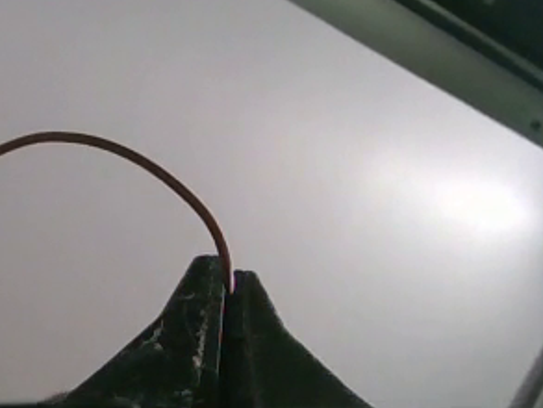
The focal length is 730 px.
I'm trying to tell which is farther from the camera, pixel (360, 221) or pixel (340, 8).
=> Pixel (340, 8)
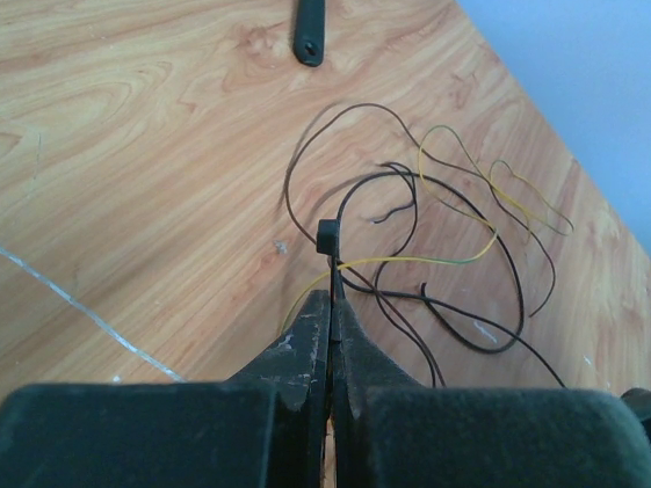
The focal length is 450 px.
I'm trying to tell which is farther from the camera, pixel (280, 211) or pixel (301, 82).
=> Pixel (301, 82)
